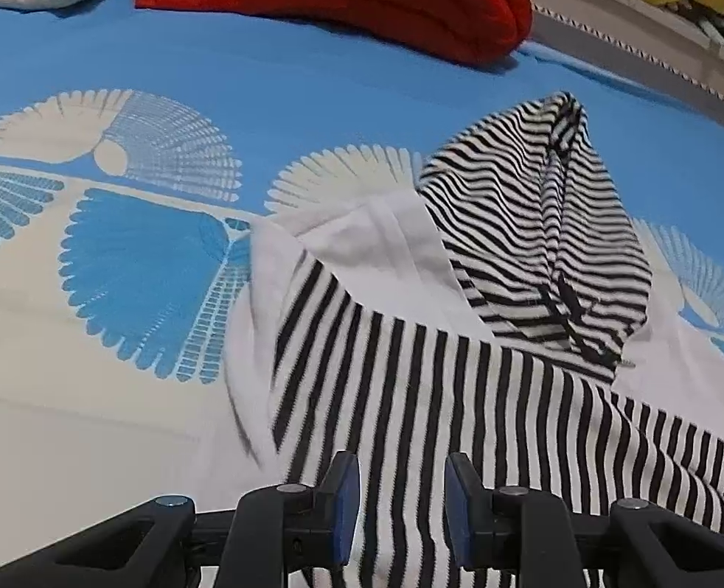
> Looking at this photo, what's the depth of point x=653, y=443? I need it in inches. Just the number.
13.6
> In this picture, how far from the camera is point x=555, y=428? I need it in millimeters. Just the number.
353
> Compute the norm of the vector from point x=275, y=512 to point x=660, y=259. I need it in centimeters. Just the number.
58.4
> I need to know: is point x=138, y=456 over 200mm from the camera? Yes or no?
yes
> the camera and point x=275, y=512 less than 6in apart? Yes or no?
yes
